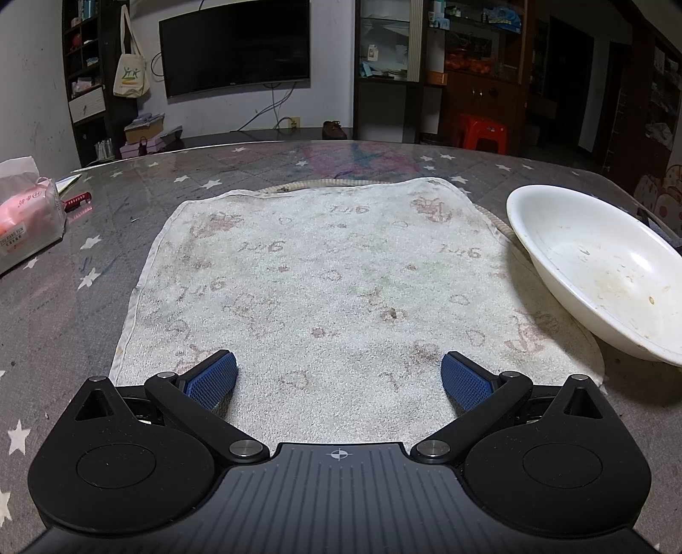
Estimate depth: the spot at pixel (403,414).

0.132 m.

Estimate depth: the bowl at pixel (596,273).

0.206 m.

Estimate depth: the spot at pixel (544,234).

0.240 m.

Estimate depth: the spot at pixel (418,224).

0.264 m.

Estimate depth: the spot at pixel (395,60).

1.484 m.

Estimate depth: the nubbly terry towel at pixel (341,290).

0.199 m.

